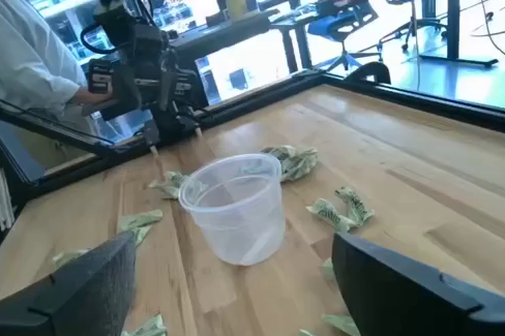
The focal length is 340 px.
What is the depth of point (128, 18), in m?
0.572
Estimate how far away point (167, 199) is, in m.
0.533
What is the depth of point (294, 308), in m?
0.285
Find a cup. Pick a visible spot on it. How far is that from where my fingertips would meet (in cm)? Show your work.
Where the fingertips would meet: at (241, 244), depth ≈ 10.9 cm
Cup: at (235, 207), depth ≈ 29.3 cm
Forward = object depth - fingertip depth = 29.3 - 10.9 = 18.4 cm
Right of the fingertips ≈ 1.2 cm
Down from the fingertips ≈ -0.1 cm
Distance = sqrt(forward^2 + right^2 + down^2) = sqrt(18.4^2 + 1.2^2 + (-0.1)^2) = 18.4 cm
